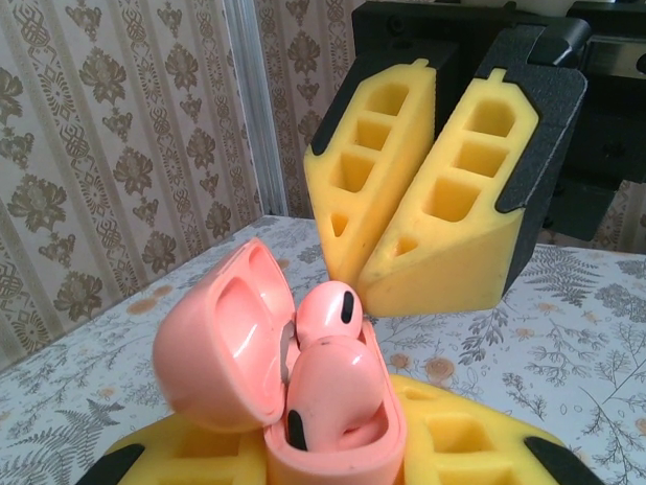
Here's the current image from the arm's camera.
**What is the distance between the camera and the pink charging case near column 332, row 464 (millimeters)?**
52 millimeters

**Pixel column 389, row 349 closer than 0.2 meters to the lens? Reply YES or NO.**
NO

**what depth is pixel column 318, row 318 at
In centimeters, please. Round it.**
8 centimeters

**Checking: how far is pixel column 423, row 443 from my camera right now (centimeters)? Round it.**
6 centimeters

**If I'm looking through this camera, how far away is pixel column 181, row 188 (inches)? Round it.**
27 inches

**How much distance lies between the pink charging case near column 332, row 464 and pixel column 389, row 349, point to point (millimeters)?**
386 millimeters

